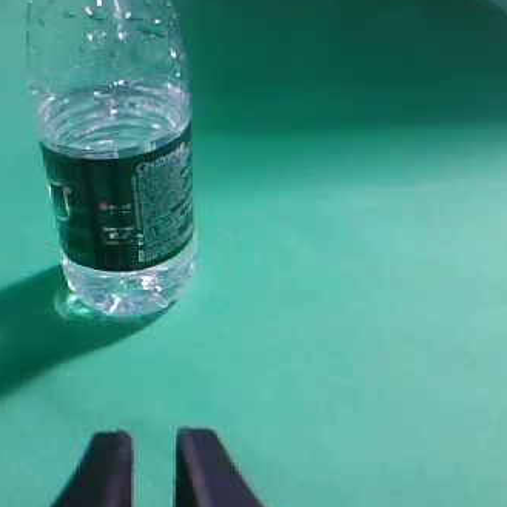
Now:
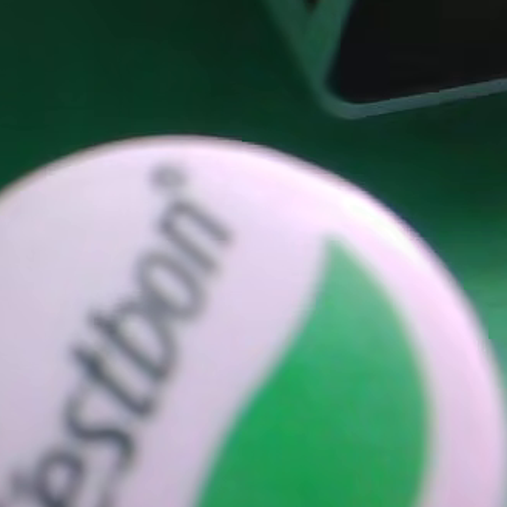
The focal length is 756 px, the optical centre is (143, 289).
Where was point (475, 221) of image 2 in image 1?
out of view
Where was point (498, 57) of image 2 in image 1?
out of view
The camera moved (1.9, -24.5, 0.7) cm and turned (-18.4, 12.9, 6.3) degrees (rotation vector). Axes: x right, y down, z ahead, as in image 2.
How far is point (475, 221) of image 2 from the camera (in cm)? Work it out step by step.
Same point in image 1: out of view, so can't triangulate
Estimated depth ≈ 43.3 cm
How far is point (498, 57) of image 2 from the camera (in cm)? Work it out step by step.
Same point in image 1: out of view, so can't triangulate
Estimated depth ≈ 46.3 cm
